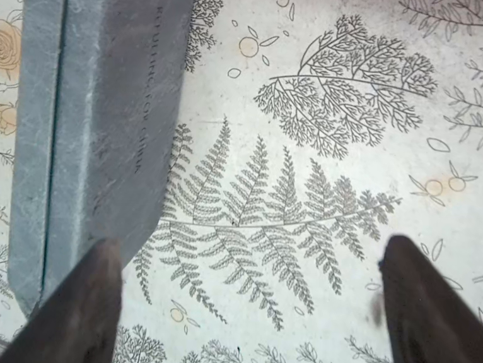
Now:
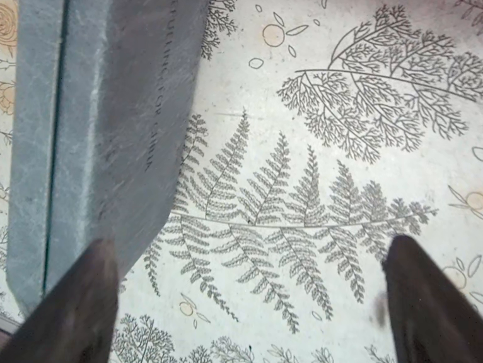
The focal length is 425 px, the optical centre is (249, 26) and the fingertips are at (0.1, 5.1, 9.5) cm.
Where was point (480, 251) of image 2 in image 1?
[441, 235]
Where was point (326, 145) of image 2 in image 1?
[300, 145]
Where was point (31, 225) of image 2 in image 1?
[32, 223]
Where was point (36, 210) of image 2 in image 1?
[36, 208]
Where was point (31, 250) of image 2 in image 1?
[31, 247]
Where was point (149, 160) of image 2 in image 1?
[138, 162]
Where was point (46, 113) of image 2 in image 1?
[46, 117]
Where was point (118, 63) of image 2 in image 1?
[109, 69]
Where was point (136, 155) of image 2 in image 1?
[127, 156]
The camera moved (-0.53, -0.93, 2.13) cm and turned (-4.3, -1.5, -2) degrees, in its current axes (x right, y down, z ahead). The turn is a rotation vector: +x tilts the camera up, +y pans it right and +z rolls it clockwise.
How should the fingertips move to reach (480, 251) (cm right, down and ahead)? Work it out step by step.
Same point in image 1: (441, 235)
Lens distortion: small
Without the rotation = (441, 235) rotated by (4.3, 1.5, 2) degrees = (441, 205)
Disparity in y = 205 - 251 = -46 px
Pixels from centre = 205 - 26 = 179 px
Depth = (focal length · move down - pixels from centre · move ahead) / disparity = (425 · (-0.93) - 179 · 2.13) / (-46) = (-395.25 - 381.27) / (-46) = -776.52 / (-46) = 16.9 cm
Right of the camera ≈ 9.2 cm
Down from the camera ≈ 8.3 cm
From the fingertips = (right, down, depth) - fingertips = (9.2, 8.3, 16.9) - (0.1, 5.1, 9.5) = (9.1, 3.2, 7.4) cm
Would the fingertips close on that exact spot? no
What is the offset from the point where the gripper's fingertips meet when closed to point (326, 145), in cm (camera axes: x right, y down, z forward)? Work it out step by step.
Same point in image 1: (300, 145)
Lens distortion: small
Without the rotation = (300, 145) rotated by (4.3, 1.5, 2) degrees = (307, 113)
Disparity in y = 113 - 145 = -32 px
Pixels from centre = 113 - 26 = 87 px
Depth = (focal length · move down - pixels from centre · move ahead) / disparity = (425 · (-0.93) - 87 · 2.13) / (-32) = (-395.25 - 185.31) / (-32) = -580.56 / (-32) = 18.1 cm
Right of the camera ≈ 3.3 cm
Down from the camera ≈ 4.7 cm
From the fingertips = (right, down, depth) - fingertips = (3.3, 4.7, 18.1) - (0.1, 5.1, 9.5) = (3.2, -0.4, 8.6) cm
Would the fingertips close on that exact spot? no
